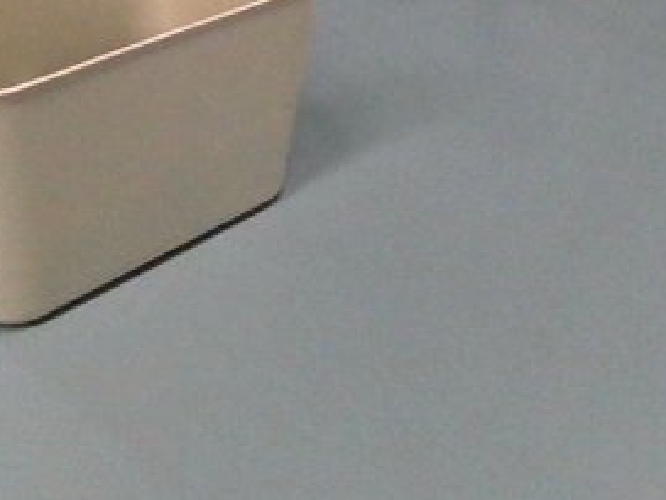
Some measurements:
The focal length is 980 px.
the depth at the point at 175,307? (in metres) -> 0.865 metres
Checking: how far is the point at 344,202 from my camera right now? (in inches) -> 40.4 inches
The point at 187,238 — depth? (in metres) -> 0.902 metres
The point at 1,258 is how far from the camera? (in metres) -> 0.762 metres
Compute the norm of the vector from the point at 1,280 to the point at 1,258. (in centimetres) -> 2.3 centimetres
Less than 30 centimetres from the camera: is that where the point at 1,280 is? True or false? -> false
